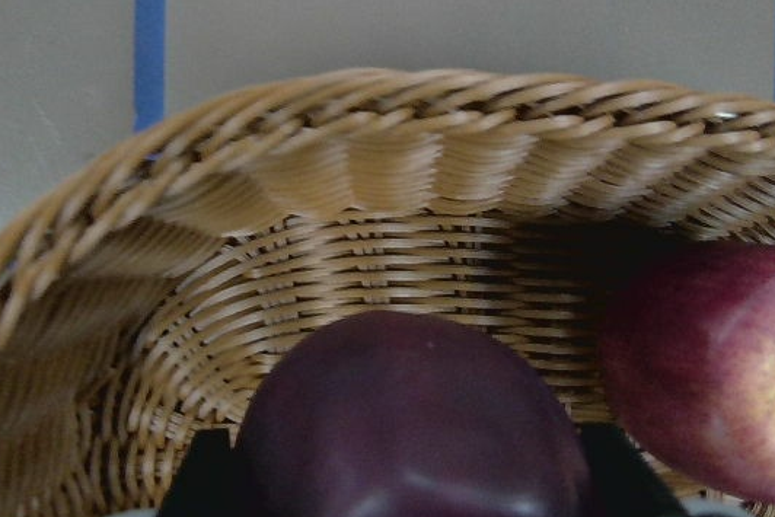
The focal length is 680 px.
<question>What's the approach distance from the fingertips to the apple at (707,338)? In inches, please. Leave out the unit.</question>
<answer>0.9</answer>
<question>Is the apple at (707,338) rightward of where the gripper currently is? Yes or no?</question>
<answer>yes</answer>
